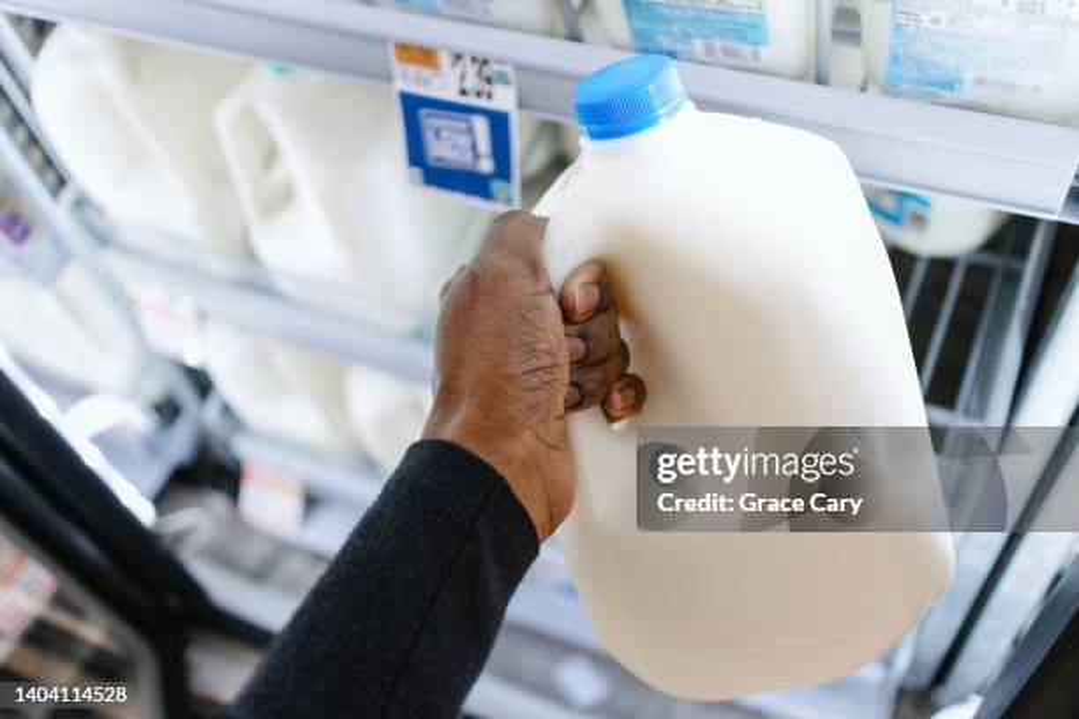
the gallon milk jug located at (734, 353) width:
13.6 centimetres
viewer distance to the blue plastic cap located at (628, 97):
57.6 centimetres
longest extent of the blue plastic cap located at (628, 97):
4.1 centimetres
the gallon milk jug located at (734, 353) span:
25.2 centimetres
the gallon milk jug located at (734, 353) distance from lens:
60.2 centimetres
